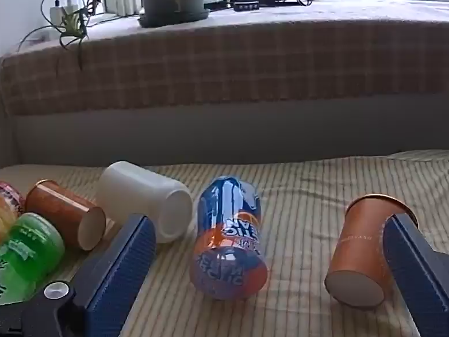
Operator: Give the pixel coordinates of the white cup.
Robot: (x=148, y=202)
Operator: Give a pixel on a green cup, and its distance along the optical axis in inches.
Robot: (x=18, y=259), 9.9 inches
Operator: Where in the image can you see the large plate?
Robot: large plate not found
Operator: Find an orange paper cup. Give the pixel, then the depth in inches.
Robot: (x=360, y=249), 10.1 inches
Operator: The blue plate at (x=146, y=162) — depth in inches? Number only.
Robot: can't see any blue plate
